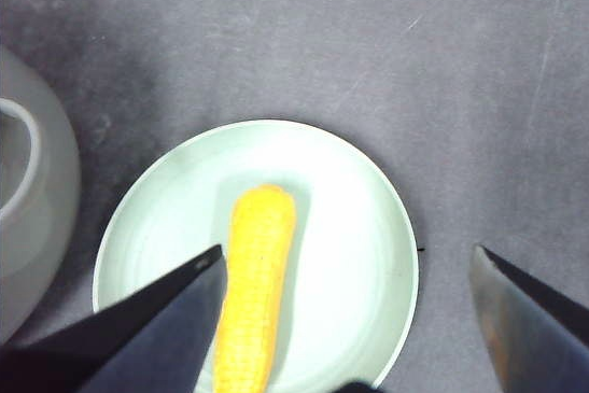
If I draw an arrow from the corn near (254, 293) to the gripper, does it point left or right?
right

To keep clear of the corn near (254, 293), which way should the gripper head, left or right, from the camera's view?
right

